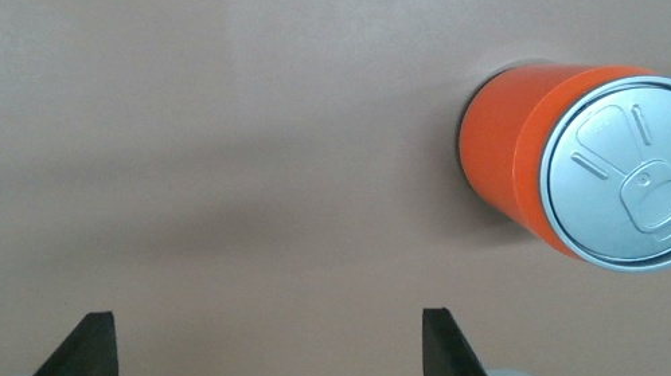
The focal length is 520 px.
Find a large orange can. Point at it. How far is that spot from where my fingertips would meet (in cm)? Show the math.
Where the fingertips would meet: at (270, 317), depth ≈ 16.4 cm
Large orange can: at (607, 159), depth ≈ 42.3 cm
Forward = object depth − fingertip depth = 42.3 − 16.4 = 25.9 cm
Right of the fingertips ≈ 25.9 cm
Down from the fingertips ≈ -3.4 cm
Straight-line distance = √(forward² + right² + down²) = √(25.9² + 25.9² + (-3.4)²) = 36.8 cm
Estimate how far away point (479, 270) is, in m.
0.644
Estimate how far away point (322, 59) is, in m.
0.611
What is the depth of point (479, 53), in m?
0.608
